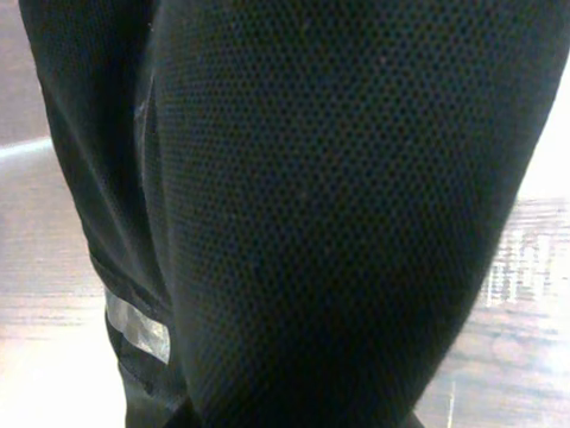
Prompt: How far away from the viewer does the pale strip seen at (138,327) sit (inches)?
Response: Approx. 4 inches

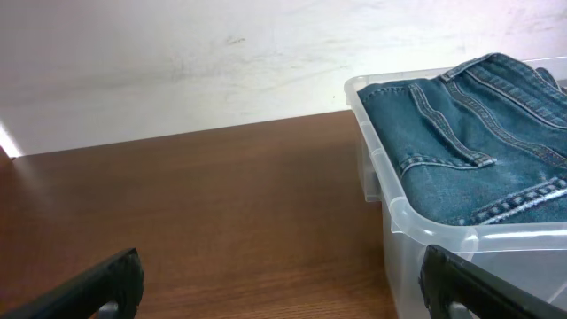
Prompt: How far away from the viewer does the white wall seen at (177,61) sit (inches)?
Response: Approx. 22 inches

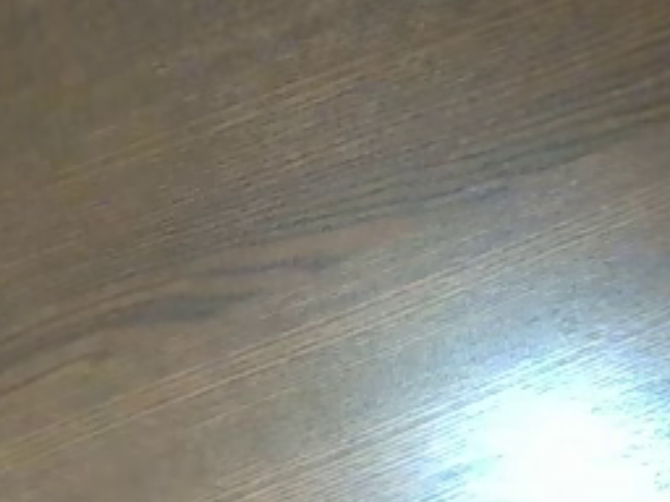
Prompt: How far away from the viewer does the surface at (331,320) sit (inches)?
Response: Approx. 13 inches

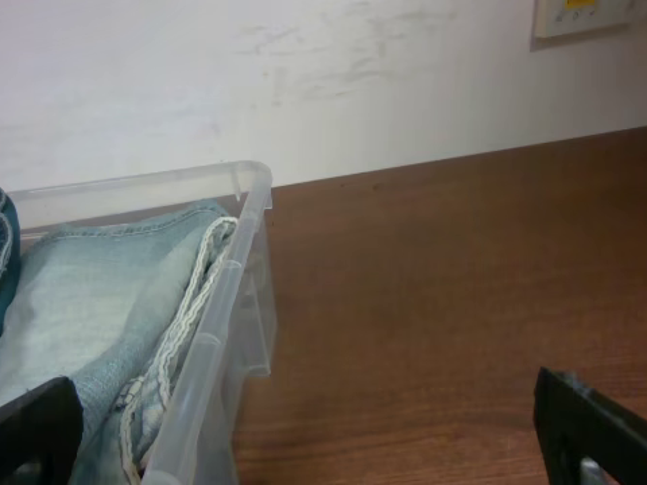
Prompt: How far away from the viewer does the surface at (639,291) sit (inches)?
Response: Approx. 14 inches

